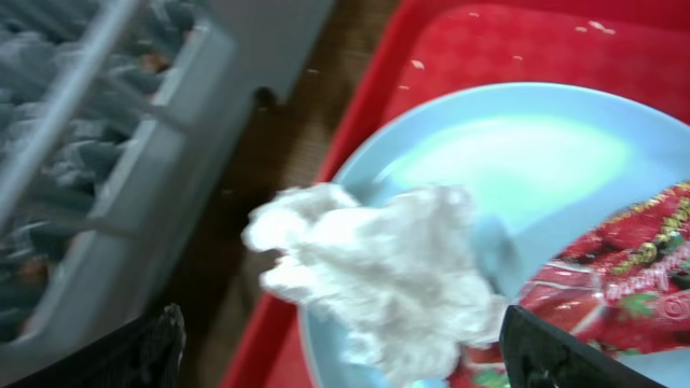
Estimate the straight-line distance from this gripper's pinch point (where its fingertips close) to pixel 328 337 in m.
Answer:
0.070

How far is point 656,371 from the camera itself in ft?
0.452

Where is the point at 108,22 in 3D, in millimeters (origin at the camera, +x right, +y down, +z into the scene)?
(-82, -60, 122)

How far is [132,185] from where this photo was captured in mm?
150

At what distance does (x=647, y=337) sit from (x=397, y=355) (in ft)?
0.303

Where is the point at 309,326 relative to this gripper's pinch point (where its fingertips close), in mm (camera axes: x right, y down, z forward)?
(-14, 24, 59)

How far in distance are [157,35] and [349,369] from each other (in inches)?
9.17

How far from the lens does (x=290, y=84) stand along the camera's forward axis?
0.218 metres

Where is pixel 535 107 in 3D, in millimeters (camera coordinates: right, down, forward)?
(90, -40, 161)

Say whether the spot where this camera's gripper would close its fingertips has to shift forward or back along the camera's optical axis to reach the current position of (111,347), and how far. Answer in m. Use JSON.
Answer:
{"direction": "back", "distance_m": 0.027}

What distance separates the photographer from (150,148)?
6.01 inches

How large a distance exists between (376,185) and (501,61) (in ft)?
0.328

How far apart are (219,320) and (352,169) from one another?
107 mm

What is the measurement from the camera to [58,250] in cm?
19.8

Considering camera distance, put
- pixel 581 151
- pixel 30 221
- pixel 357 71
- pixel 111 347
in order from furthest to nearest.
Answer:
pixel 357 71, pixel 581 151, pixel 30 221, pixel 111 347

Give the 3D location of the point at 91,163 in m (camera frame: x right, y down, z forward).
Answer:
(-0.154, -0.018, 0.213)

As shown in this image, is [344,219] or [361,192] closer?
[344,219]

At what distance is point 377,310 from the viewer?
12.9cm

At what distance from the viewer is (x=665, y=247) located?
13.2cm

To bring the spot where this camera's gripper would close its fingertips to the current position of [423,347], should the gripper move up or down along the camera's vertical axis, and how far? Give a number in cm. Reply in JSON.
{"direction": "down", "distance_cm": 2.7}

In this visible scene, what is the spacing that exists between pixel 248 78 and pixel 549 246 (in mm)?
170

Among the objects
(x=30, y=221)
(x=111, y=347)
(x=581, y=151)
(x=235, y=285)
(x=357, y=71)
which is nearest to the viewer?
(x=111, y=347)

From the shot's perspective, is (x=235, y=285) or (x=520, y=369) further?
(x=235, y=285)

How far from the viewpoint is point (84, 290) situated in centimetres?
14.3

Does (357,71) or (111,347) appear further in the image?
(357,71)

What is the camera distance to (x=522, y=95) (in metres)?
0.161

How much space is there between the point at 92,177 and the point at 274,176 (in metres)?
0.119
